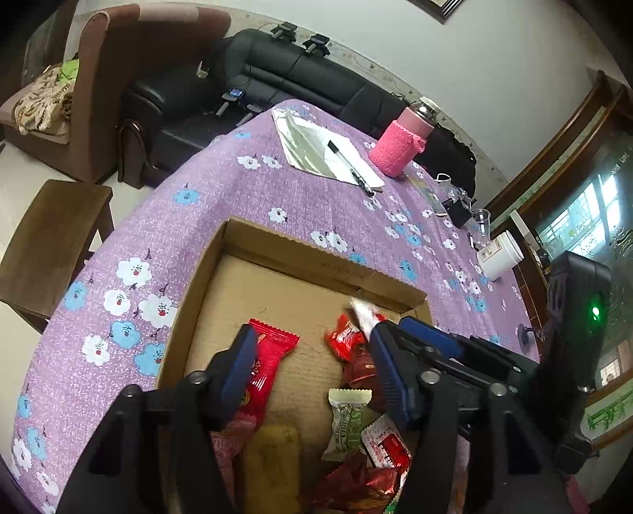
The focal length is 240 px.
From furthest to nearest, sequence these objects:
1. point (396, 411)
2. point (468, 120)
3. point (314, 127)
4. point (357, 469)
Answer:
point (468, 120) → point (314, 127) → point (357, 469) → point (396, 411)

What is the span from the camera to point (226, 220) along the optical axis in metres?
0.159

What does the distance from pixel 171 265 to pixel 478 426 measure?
0.619 ft

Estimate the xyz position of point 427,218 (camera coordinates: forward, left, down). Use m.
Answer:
(0.440, -0.224, -0.095)

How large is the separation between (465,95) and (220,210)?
177.1 cm

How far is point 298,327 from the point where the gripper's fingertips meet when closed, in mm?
53

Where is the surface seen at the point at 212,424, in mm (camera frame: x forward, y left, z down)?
(61, 33, 51)

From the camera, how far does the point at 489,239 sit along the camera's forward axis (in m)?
0.516

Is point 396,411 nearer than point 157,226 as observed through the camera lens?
Yes

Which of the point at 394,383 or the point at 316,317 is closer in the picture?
the point at 394,383

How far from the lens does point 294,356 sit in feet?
0.546

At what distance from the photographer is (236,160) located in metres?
0.243

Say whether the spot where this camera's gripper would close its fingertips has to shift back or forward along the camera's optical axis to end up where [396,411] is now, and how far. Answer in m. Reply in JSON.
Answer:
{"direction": "back", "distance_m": 0.067}

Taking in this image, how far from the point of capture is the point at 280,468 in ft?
0.343

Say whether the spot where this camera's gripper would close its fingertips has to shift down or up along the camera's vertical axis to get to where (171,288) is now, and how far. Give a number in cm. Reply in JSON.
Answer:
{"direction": "up", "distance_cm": 1.9}

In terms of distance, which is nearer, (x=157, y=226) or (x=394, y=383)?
(x=394, y=383)

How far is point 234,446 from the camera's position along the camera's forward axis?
0.311 feet

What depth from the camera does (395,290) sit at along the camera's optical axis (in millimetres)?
219

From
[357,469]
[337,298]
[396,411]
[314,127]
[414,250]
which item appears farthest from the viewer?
[314,127]

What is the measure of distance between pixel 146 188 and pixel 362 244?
4.077 feet

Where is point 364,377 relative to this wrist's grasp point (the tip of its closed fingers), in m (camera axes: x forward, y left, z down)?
(0.024, -0.035, 0.043)

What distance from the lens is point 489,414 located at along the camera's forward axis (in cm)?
4.9

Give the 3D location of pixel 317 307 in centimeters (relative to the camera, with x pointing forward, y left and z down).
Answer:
(20.0, -0.2, 3.5)

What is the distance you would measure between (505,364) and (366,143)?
1.740 feet

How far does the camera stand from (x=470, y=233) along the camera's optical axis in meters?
0.553

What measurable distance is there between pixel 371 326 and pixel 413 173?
1.703 ft

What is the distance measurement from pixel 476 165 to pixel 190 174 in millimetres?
1939
